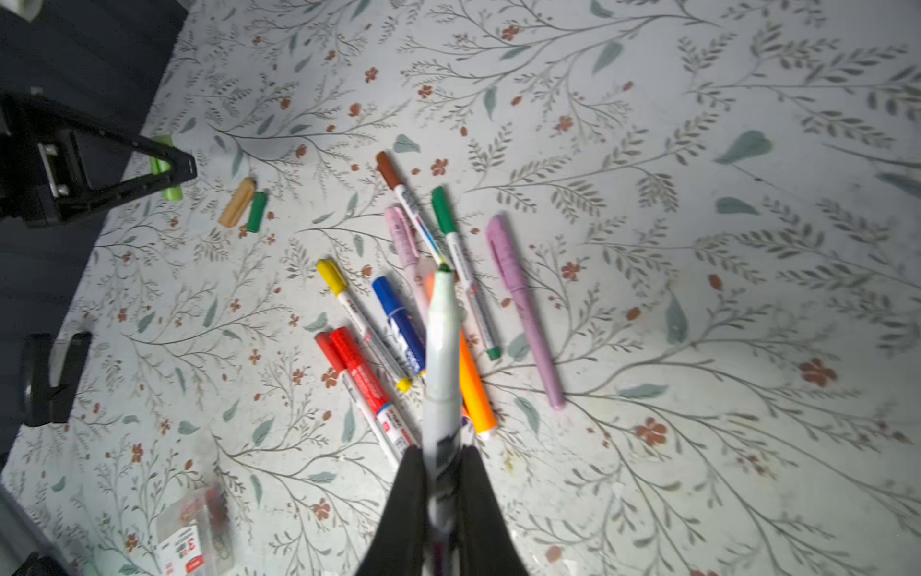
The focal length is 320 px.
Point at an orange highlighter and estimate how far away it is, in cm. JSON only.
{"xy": [478, 406], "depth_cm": 22.3}
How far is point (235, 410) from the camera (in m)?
0.31
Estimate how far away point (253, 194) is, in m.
0.37
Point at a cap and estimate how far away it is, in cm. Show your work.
Position in the image: (327, 269)
Endpoints: (321, 259), (342, 291)
Apparent size = √((342 - 321)² + (291 - 259)²) = 38 px
Physical size ≈ 3.7 cm
Distance = focal length · physical size / apparent size = 320 · 3.7 / 38 = 31.2 cm
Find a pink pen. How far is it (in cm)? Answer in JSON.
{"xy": [497, 234], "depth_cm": 24.7}
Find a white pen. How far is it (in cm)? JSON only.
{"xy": [442, 346], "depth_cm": 8.4}
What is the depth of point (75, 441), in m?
0.39
